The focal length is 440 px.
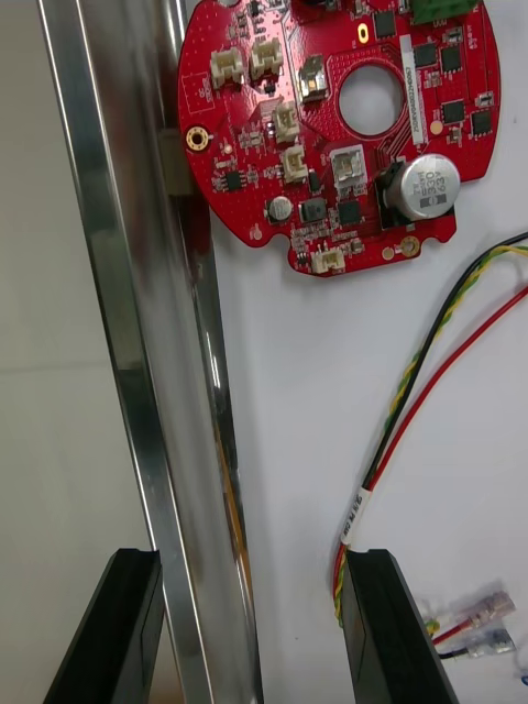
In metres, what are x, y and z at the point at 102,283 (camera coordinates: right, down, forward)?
(-0.040, -0.018, 0.116)

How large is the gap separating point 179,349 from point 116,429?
0.051m

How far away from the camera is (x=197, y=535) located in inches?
5.52

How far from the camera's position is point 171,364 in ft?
0.422

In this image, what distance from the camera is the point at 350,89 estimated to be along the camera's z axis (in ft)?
0.407

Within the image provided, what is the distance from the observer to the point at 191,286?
5.43 inches

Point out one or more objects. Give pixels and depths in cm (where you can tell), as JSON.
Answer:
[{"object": "tray", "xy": [132, 331], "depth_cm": 11.8}, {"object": "cable", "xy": [444, 366]}]

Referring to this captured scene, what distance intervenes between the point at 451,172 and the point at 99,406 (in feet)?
0.446

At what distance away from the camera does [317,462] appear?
156 millimetres

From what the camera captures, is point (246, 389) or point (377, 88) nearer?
point (377, 88)

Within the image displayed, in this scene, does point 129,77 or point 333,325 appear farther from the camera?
point 333,325

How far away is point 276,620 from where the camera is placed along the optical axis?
173 mm

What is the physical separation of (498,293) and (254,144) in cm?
8.8

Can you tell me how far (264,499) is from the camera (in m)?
0.161

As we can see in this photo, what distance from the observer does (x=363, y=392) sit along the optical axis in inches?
5.83

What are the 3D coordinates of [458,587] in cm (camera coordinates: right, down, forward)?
(7.7, 9.0, 16.3)

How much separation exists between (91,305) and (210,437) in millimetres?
62
